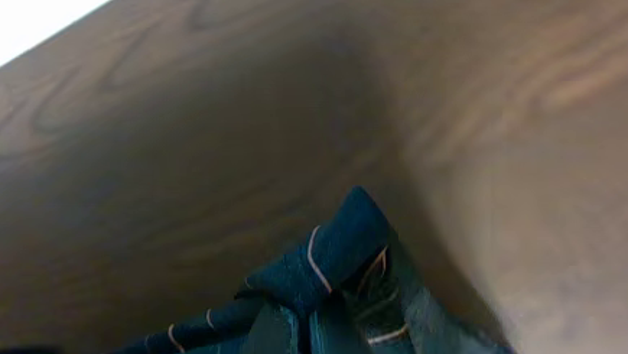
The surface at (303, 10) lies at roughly 49.1 centimetres from the camera.
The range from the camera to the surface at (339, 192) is 46.2 centimetres.
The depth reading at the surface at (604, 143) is 40.7 centimetres.
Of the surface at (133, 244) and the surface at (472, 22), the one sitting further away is the surface at (133, 244).
